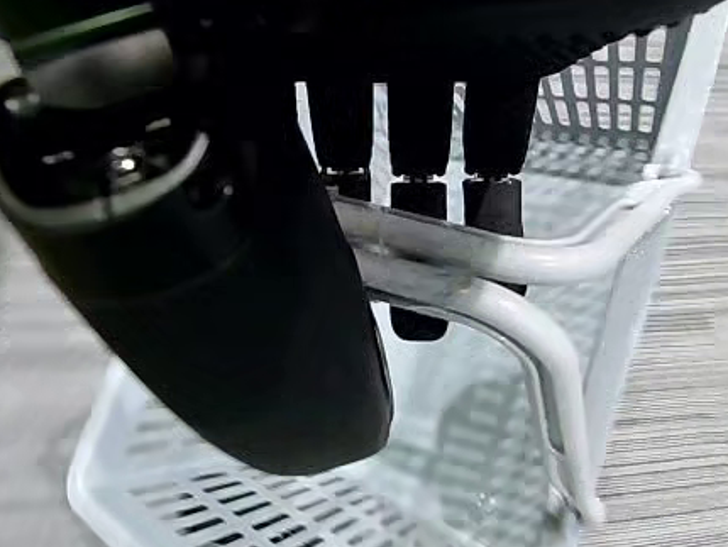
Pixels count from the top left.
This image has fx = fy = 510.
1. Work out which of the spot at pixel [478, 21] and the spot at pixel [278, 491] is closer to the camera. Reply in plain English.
Comparing the spot at pixel [478, 21] with the spot at pixel [278, 491], the nearer to the camera is the spot at pixel [478, 21].
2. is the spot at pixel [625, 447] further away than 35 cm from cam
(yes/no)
yes
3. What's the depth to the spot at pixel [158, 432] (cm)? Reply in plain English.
Relative to the camera, the spot at pixel [158, 432] sits at a depth of 31.5 cm.
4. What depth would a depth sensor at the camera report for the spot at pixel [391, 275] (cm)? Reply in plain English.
The camera's distance to the spot at pixel [391, 275] comes out to 10.5 cm.
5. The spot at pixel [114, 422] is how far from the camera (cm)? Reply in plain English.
The spot at pixel [114, 422] is at a depth of 29.5 cm.
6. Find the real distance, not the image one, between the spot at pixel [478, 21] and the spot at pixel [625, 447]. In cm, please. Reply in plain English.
As the crow flies, the spot at pixel [478, 21] to the spot at pixel [625, 447] is 68.5 cm.
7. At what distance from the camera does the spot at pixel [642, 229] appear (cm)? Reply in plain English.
The depth of the spot at pixel [642, 229] is 13.4 cm.
